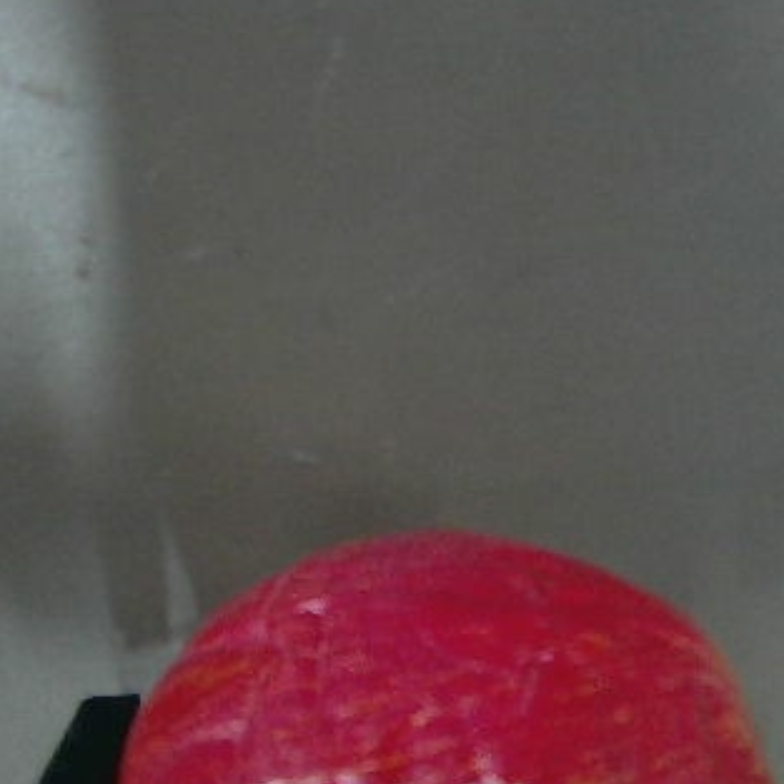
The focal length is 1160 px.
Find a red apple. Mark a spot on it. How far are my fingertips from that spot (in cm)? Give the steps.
Where the fingertips would meet: at (489, 713), depth ≈ 16.0 cm
Red apple: at (434, 712), depth ≈ 12.8 cm
Ahead = object depth - fingertip depth = 12.8 - 16.0 = -3.2 cm
Right of the fingertips ≈ -0.8 cm
Down from the fingertips ≈ -1.2 cm
Straight-line distance = √(ahead² + right² + down²) = √((-3.2)² + (-0.8)² + (-1.2)²) = 3.5 cm
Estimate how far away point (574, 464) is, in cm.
16.4
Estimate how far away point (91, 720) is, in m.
0.137
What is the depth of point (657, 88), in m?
0.149
